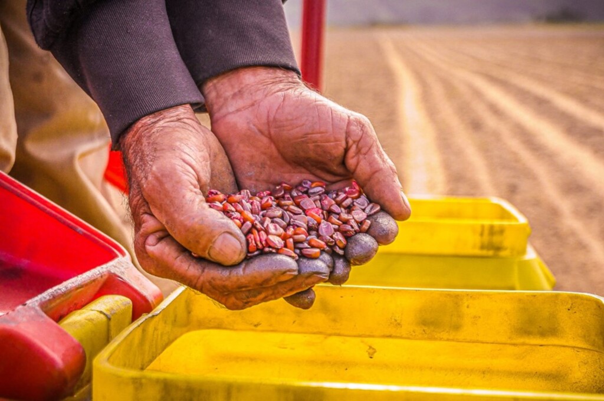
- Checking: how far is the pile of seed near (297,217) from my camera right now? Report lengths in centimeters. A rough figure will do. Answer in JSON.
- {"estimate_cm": 70}
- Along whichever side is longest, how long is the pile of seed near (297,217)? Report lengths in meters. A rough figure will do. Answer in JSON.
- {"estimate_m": 0.12}
